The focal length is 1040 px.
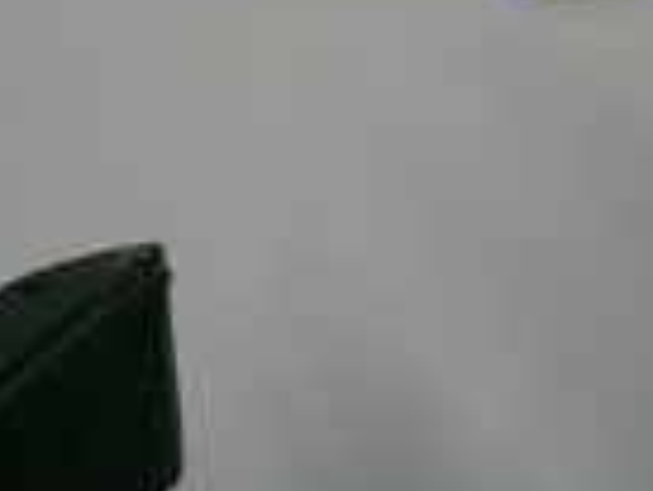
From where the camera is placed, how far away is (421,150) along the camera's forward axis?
0.547 feet

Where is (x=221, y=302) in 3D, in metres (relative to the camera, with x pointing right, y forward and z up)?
(-0.014, 0.161, -0.008)

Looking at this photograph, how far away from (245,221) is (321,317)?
0.074 ft

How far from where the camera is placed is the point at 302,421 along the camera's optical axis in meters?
0.147

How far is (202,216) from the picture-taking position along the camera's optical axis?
0.171 metres

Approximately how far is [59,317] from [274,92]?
0.345 ft

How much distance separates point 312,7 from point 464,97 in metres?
0.037

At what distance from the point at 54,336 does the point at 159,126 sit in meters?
0.107

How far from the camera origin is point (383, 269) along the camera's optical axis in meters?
0.156

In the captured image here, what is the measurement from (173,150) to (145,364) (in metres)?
0.096

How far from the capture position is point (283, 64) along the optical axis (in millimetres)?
185

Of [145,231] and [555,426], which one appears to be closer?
[555,426]

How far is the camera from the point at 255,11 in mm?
194

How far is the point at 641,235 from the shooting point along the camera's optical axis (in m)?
0.148

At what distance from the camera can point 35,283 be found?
89 mm

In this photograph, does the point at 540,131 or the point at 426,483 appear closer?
the point at 426,483

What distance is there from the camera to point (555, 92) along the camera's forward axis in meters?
0.166

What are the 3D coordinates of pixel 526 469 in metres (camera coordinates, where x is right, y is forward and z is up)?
(0.026, 0.134, -0.029)

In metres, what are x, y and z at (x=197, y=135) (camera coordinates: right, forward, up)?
(-0.020, 0.181, 0.018)

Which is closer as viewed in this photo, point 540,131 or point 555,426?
point 555,426

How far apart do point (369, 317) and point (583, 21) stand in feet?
0.212
